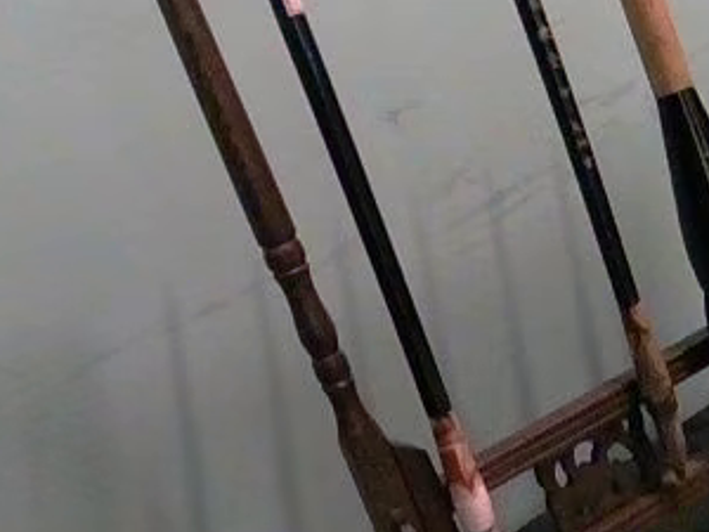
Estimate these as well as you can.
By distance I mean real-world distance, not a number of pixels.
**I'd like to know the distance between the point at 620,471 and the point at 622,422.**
1.6 centimetres

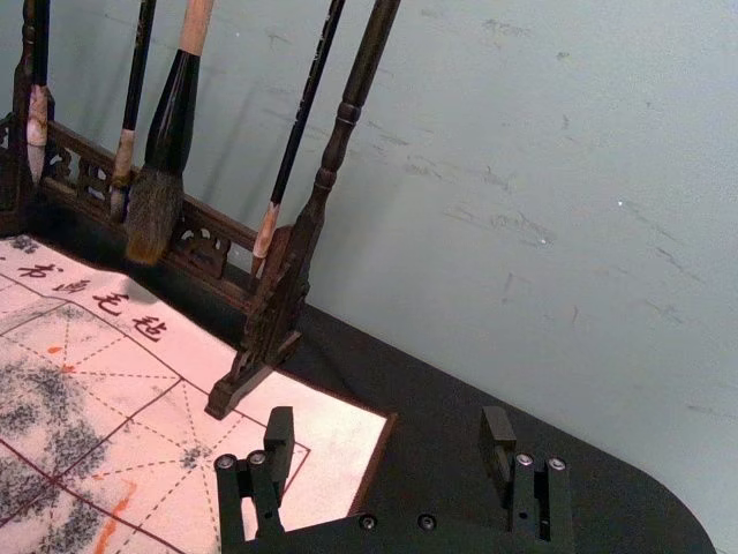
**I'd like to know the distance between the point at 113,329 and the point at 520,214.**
32.1 centimetres

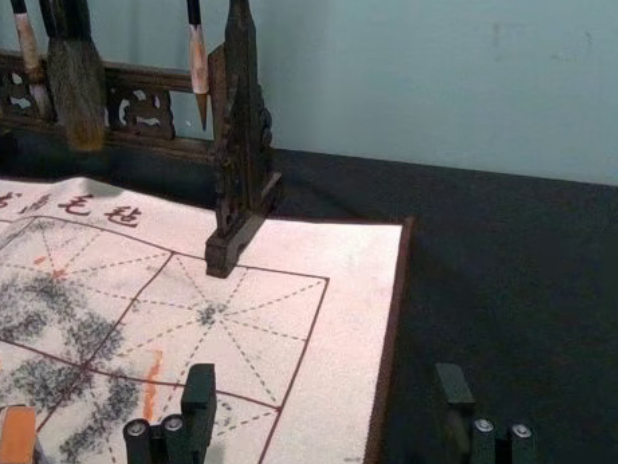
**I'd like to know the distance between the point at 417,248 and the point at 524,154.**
14.3 centimetres

